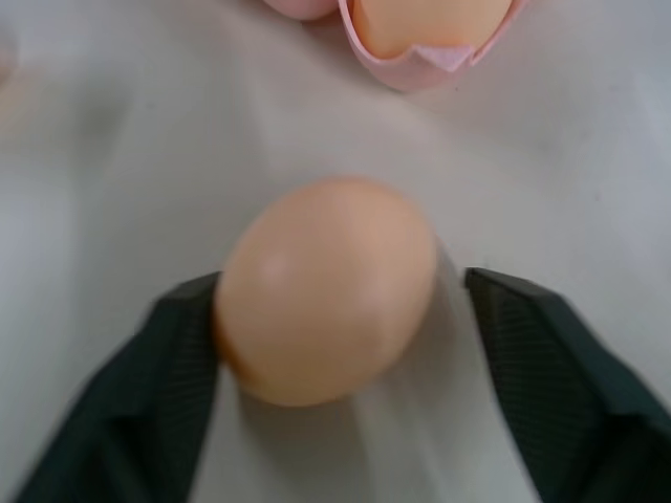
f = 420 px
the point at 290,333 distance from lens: 0.07 m.
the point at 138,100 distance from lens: 0.13 m.
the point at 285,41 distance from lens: 0.14 m.
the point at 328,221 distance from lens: 0.08 m.
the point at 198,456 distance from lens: 0.07 m.
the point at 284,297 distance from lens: 0.07 m.
